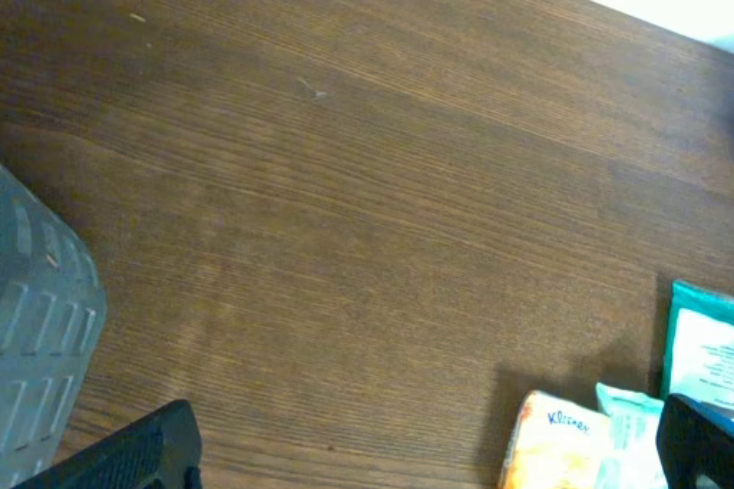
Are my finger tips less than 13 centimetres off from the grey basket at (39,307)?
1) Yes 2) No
2

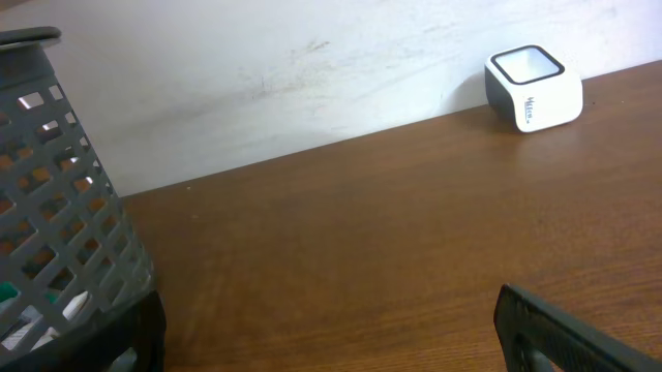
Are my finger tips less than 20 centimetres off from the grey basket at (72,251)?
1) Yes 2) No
2

